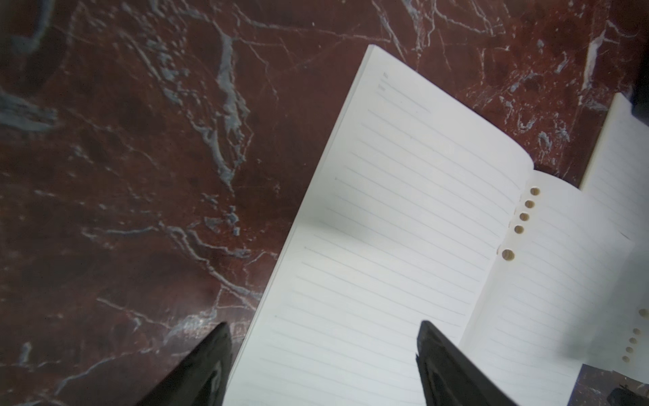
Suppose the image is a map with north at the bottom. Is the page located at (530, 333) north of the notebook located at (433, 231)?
Yes
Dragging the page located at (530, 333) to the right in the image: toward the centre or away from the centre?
Away from the centre
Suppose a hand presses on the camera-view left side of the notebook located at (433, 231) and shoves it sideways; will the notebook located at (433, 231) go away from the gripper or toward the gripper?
Away from the gripper
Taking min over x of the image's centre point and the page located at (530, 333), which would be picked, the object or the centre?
The centre
